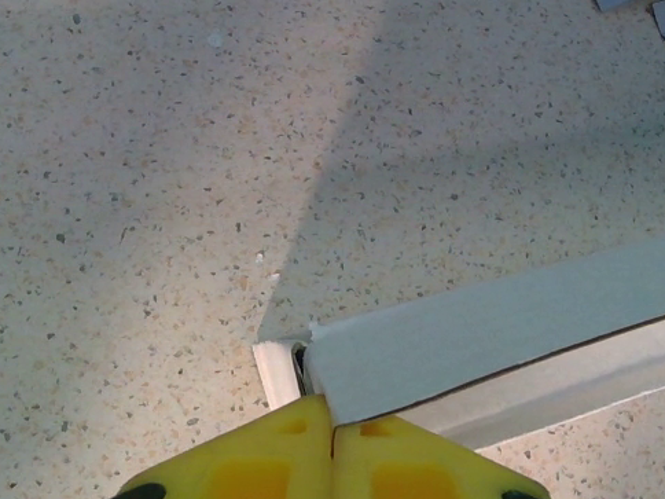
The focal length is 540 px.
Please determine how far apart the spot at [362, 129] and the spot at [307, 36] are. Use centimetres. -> 5.6cm
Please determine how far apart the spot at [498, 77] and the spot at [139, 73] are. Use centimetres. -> 18.1cm
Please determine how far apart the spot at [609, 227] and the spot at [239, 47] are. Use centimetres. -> 20.6cm
